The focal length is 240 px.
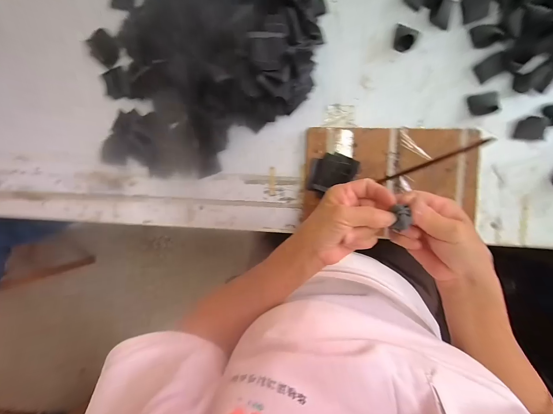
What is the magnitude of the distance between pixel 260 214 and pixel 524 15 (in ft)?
1.61

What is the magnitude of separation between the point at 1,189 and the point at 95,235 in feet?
2.56

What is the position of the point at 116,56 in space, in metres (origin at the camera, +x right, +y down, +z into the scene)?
(-0.298, -0.281, 0.439)

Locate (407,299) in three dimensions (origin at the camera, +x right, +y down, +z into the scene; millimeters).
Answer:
(192, 137, 347)

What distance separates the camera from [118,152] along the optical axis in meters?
0.44

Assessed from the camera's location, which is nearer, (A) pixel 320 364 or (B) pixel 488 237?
(A) pixel 320 364

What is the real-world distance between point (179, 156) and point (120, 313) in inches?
43.46

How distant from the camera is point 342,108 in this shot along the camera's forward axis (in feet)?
1.31

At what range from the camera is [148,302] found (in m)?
1.14

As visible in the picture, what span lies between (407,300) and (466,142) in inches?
10.45

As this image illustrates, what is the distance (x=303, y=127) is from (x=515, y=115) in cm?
33.4

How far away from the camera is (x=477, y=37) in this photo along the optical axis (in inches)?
14.97

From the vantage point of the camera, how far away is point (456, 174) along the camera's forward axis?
378 millimetres

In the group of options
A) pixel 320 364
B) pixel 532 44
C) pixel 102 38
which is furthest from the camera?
pixel 102 38

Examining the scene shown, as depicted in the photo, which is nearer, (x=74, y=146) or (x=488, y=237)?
(x=488, y=237)

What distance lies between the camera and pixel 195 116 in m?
0.41

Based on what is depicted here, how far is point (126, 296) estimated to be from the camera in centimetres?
111.3

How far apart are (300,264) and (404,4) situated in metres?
0.46

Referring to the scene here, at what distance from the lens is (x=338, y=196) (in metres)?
0.26

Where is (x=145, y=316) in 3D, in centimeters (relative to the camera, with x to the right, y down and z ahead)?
(-62.8, 52.5, 112.7)

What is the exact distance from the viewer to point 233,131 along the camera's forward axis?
0.40 m

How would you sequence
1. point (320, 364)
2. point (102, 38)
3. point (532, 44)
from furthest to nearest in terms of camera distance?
point (102, 38), point (532, 44), point (320, 364)

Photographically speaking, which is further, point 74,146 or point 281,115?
point 74,146
